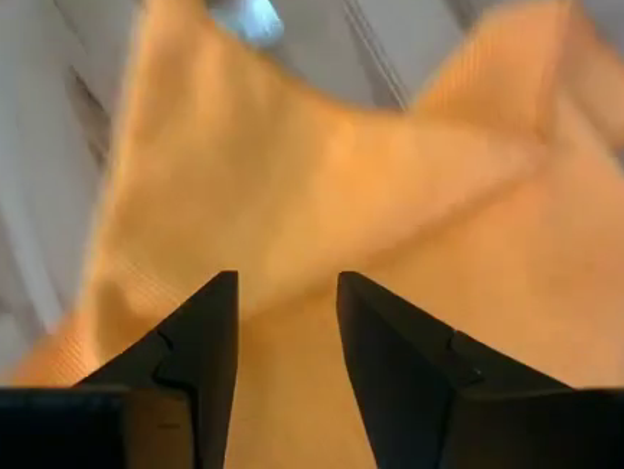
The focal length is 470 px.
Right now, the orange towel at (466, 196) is 11.4 cm from the gripper tips.
